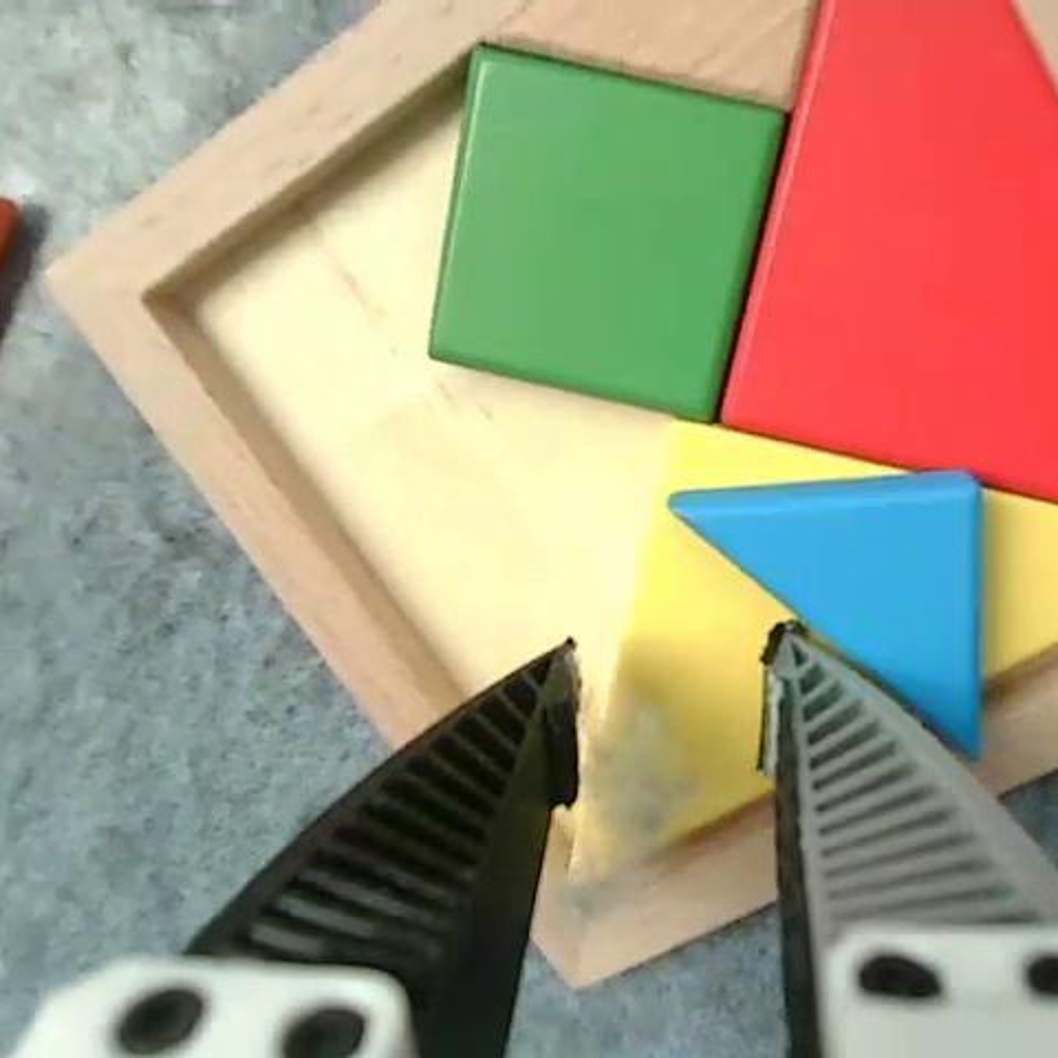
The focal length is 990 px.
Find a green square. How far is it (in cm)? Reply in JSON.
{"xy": [602, 232], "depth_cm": 11.2}
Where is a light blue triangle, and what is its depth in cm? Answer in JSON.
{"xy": [869, 574], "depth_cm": 11.5}
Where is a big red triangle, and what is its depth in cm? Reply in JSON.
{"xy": [986, 285], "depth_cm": 11.0}
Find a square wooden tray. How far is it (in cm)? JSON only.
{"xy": [175, 232], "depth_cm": 11.9}
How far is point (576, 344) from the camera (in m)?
0.116
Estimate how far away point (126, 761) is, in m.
0.151
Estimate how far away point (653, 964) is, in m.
0.151
